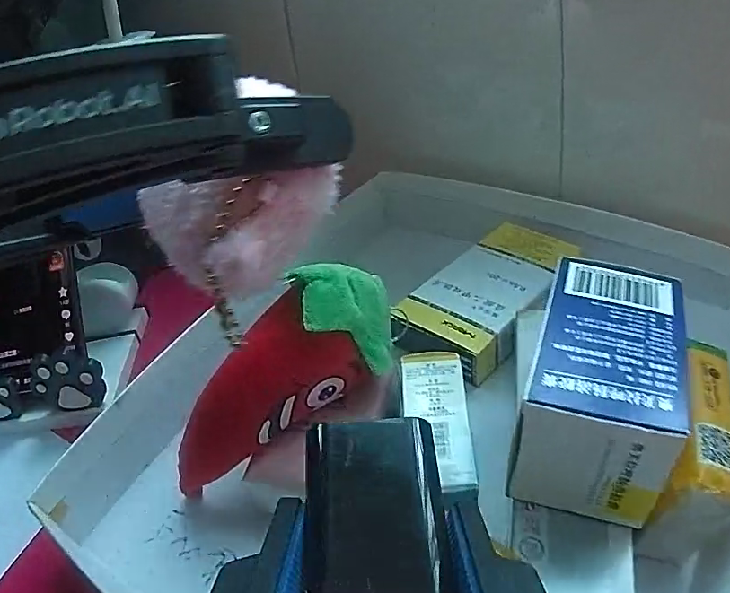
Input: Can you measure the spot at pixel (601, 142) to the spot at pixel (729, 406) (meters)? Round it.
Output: 0.19
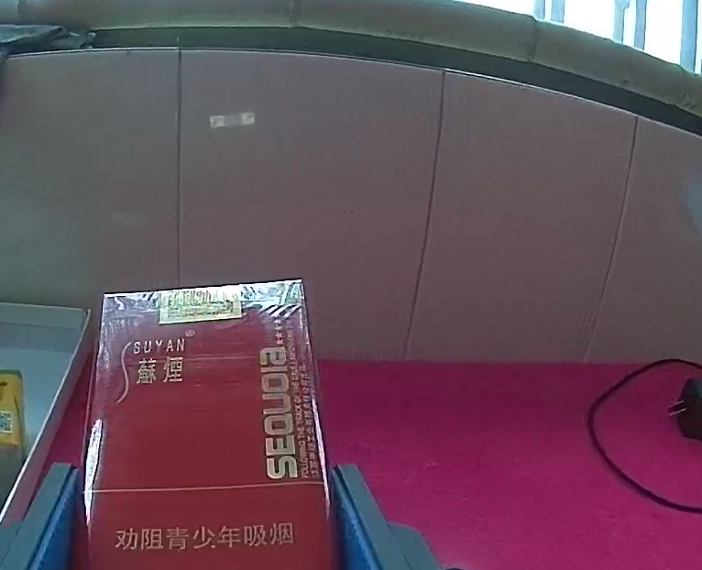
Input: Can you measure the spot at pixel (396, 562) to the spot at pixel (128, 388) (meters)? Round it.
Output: 0.07
